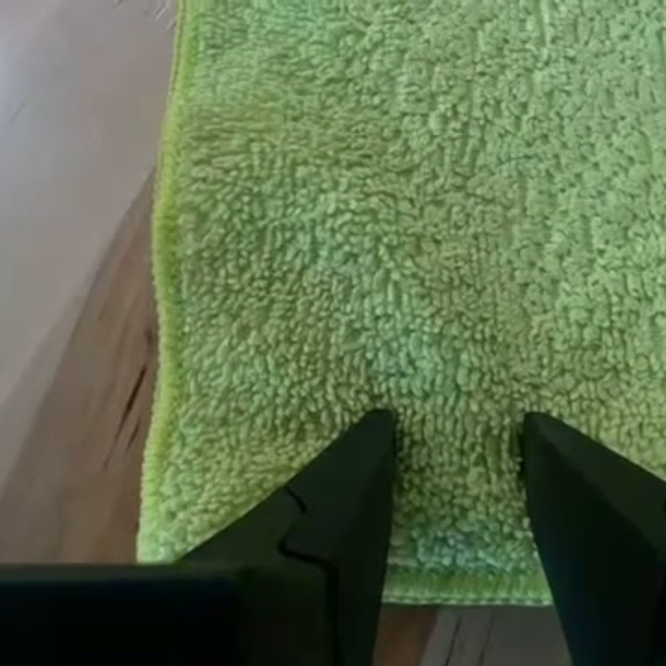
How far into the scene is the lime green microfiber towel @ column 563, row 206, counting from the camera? 11.7 cm
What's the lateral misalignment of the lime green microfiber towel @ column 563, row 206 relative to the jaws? right: 2.0 cm
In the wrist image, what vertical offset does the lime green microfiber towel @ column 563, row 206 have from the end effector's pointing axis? up: 4.0 cm
